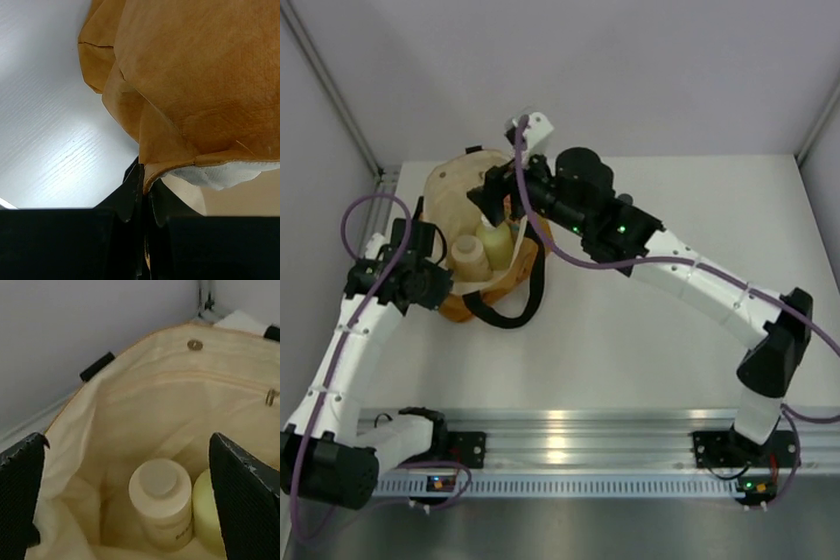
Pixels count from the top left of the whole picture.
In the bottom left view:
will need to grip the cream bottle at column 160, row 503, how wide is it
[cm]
6.5
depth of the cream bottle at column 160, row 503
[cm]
40.0
